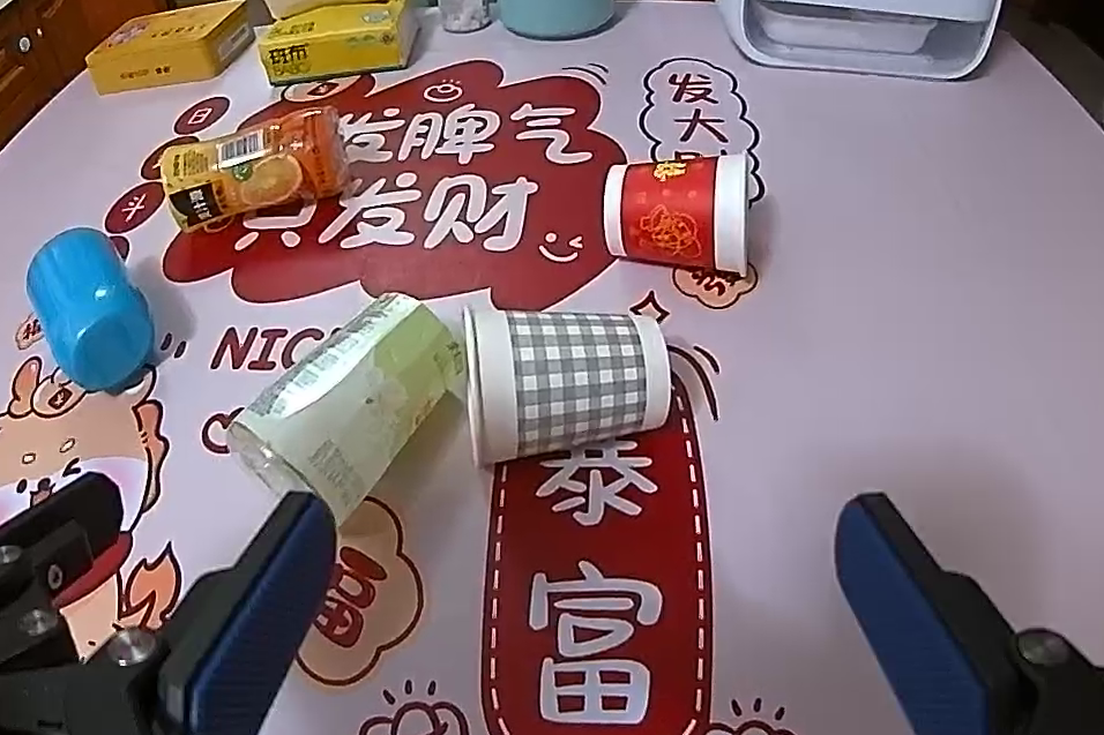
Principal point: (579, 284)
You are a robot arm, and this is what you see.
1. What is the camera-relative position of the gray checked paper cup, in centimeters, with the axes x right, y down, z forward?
(-1.3, 3.2, 28.5)
